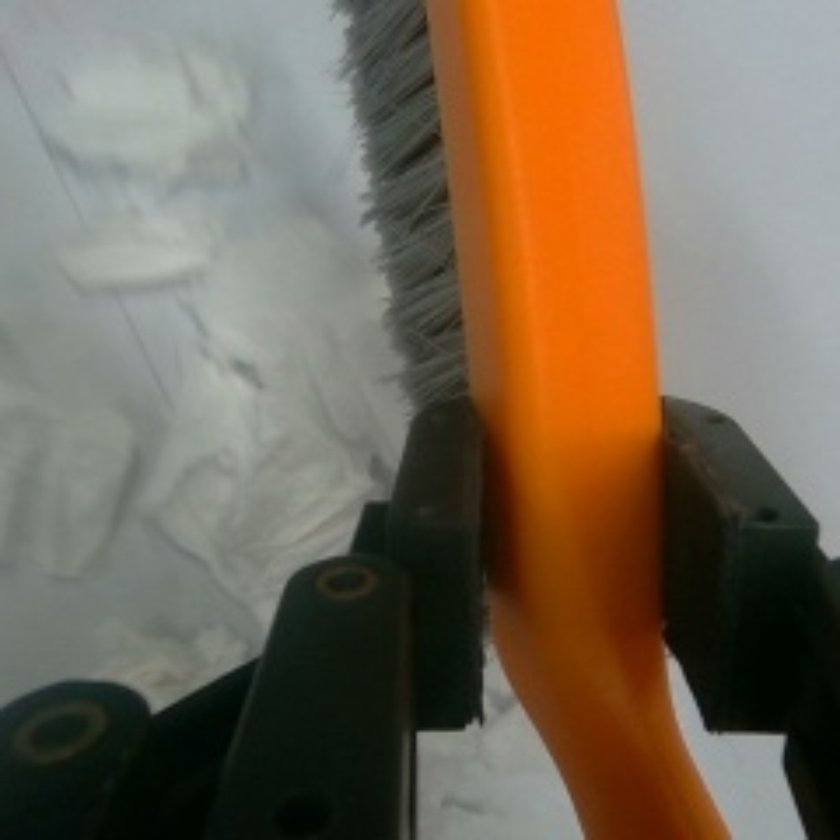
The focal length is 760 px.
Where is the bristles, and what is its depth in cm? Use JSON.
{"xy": [397, 194], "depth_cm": 12.9}
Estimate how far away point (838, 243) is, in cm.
24.6
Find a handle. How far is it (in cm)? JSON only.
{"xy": [554, 264], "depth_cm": 8.8}
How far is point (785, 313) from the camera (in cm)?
23.7
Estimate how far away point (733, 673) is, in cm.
7.7
